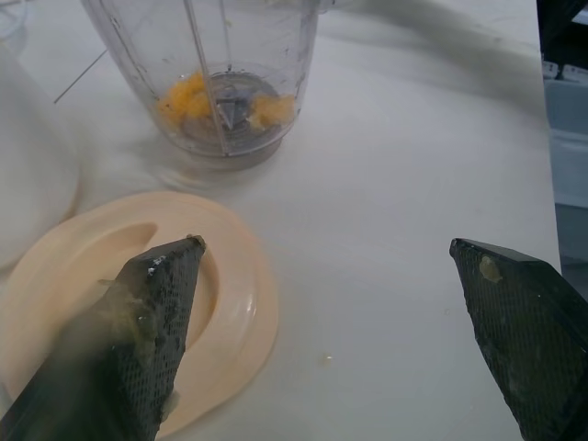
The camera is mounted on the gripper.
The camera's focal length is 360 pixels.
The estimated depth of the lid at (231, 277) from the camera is 18.8cm.
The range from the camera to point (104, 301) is 6.2cm.
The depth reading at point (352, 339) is 18.6cm.
